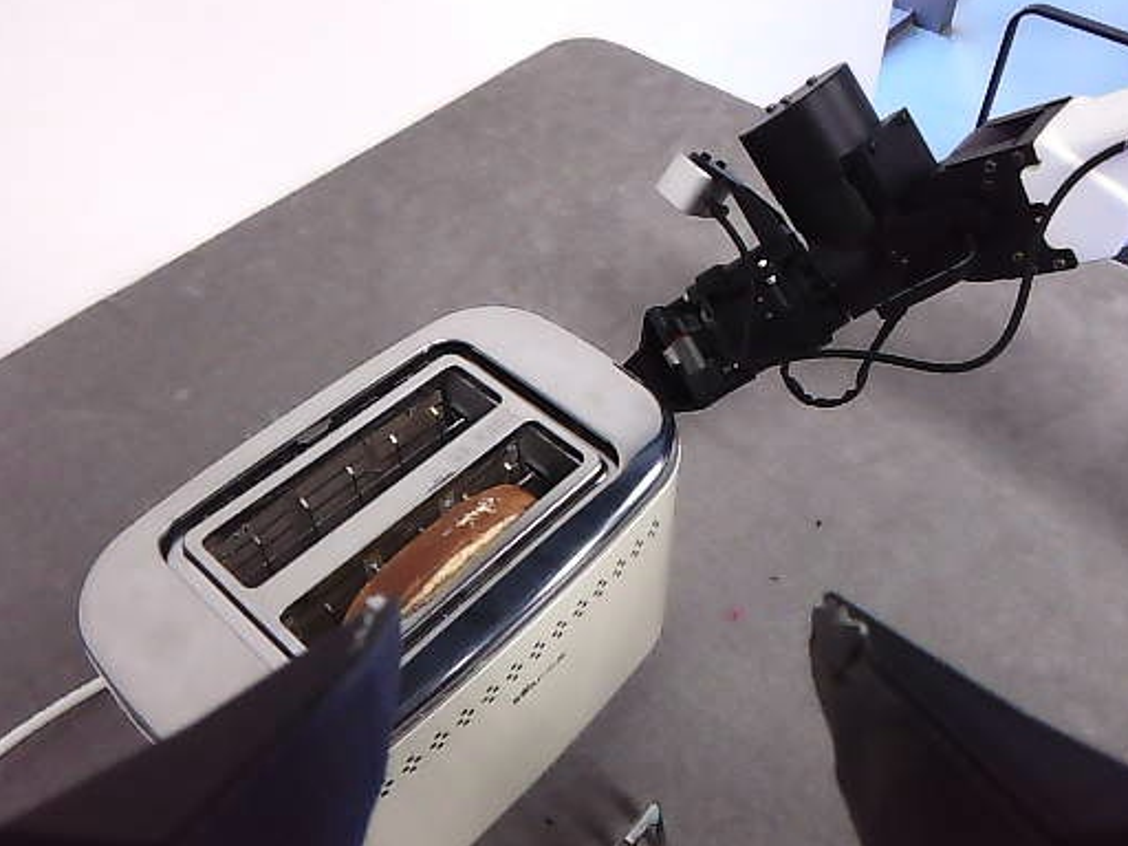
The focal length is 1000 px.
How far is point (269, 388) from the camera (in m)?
0.715
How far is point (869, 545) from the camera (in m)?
0.636
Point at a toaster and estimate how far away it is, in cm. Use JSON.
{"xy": [223, 582], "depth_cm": 40.3}
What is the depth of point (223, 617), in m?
0.394
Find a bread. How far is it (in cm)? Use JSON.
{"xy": [443, 549], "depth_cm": 41.1}
